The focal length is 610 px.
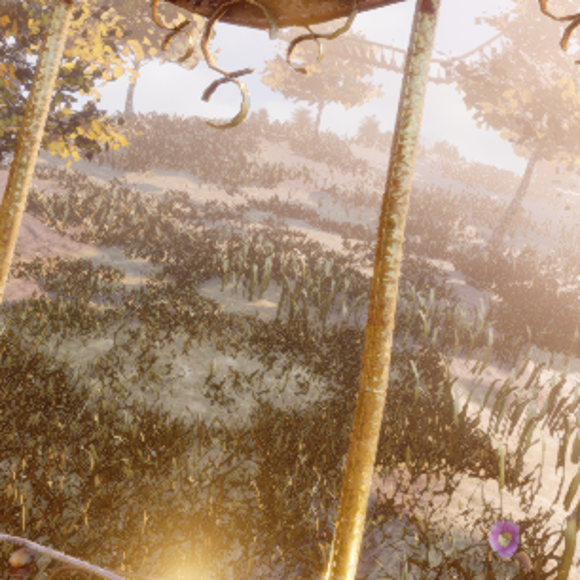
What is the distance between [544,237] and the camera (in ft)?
121

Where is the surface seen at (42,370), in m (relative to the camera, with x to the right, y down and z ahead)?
(-3.43, 1.02, 9.62)

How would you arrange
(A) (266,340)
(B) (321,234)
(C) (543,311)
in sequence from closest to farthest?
(A) (266,340) < (C) (543,311) < (B) (321,234)

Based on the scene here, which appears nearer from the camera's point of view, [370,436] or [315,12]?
[370,436]

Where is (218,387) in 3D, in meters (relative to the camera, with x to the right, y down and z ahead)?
(-1.11, 1.52, 10.99)

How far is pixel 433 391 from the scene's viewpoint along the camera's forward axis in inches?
489

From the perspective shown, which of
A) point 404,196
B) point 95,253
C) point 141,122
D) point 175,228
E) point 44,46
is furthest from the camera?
point 141,122

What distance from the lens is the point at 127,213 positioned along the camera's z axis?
22.1 m

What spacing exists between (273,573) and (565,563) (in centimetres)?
301

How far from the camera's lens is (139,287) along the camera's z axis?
52.0 feet

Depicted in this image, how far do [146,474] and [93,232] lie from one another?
501 inches

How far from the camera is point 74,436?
28.8ft

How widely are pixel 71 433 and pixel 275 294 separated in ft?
29.5

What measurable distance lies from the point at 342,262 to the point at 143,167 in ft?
53.0

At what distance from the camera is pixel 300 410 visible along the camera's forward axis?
11364 mm

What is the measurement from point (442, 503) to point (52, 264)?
11.9m

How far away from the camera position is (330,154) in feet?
162

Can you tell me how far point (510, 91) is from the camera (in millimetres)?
24787

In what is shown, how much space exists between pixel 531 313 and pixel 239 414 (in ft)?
42.4

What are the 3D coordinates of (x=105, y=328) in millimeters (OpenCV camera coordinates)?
(-3097, 540, 11347)

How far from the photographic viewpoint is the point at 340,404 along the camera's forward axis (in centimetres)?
1147

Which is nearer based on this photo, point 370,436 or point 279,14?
point 370,436
